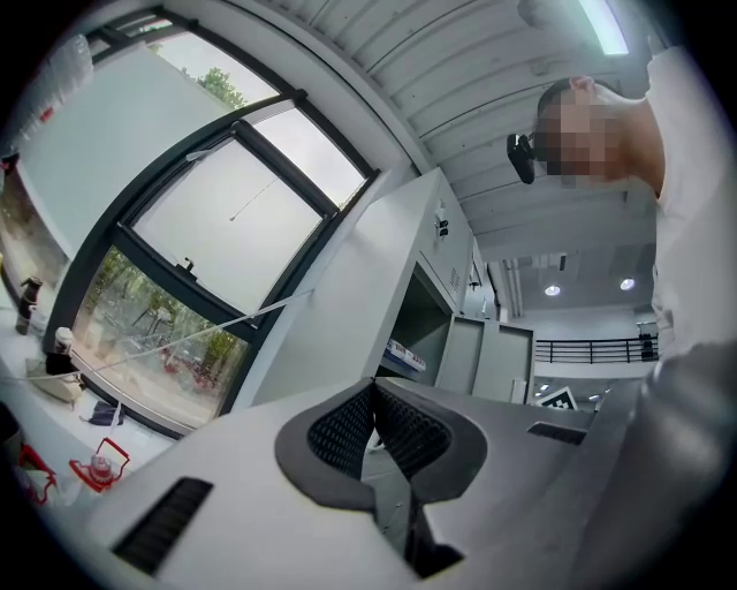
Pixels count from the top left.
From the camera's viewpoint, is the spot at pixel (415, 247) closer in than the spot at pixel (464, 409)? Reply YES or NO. NO
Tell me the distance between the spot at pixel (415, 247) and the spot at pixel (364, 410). 347 mm
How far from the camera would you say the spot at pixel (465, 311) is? 560 mm
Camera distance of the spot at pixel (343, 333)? 343 mm
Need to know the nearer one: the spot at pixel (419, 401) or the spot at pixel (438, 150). The spot at pixel (419, 401)
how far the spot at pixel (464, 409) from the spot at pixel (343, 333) 298 mm
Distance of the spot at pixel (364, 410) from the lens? 90 mm
